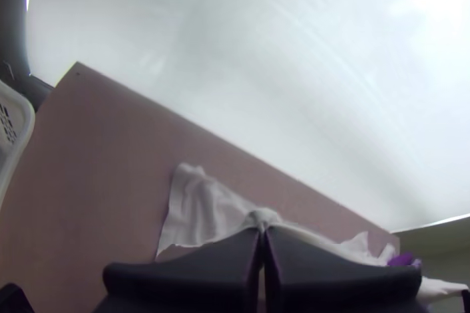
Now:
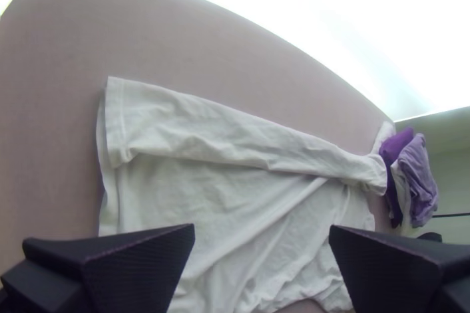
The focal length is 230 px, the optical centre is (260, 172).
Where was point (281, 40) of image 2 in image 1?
[298, 184]
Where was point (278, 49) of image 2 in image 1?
[293, 195]
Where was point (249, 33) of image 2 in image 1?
[269, 181]
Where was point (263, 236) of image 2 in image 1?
out of view
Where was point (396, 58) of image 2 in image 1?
[408, 184]
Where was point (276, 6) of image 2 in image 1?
[300, 139]
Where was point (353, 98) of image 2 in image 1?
[360, 229]
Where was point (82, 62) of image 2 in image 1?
[116, 207]
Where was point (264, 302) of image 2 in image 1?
out of view
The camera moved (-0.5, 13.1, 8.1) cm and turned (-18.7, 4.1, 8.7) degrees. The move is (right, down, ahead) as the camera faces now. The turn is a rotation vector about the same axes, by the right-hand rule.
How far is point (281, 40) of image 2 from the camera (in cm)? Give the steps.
Same point in image 1: (298, 184)
Lens distortion: too large to triangulate
Estimated depth ≈ 43.8 cm
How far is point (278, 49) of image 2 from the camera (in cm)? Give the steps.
Same point in image 1: (293, 195)
Lens distortion: too large to triangulate
Estimated depth ≈ 42.5 cm
